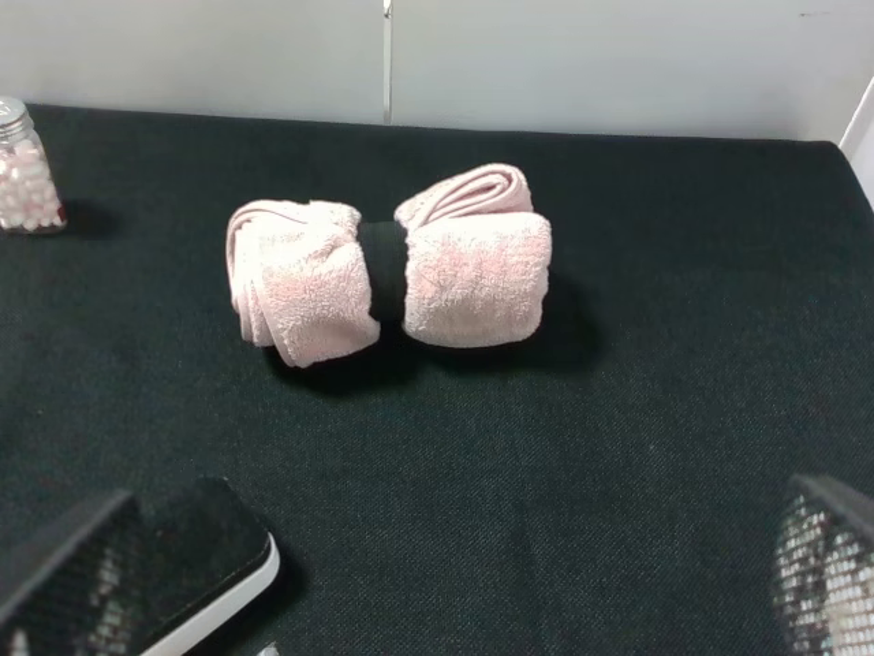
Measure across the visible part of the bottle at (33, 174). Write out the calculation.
Actual size ≈ 7.0 cm
Endpoints: (33, 123), (33, 231)
Size in the image = 231 - 123 = 108 px
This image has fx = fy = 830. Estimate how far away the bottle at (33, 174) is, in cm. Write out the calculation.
Depth = focal length * actual size / size in the image = 830 * 7.0 / 108 = 53.8 cm
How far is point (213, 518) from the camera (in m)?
0.381
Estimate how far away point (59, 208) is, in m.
0.546
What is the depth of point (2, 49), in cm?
62.5
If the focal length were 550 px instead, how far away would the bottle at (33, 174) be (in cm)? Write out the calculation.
Depth = focal length * actual size / size in the image = 550 * 7.0 / 108 = 35.6 cm
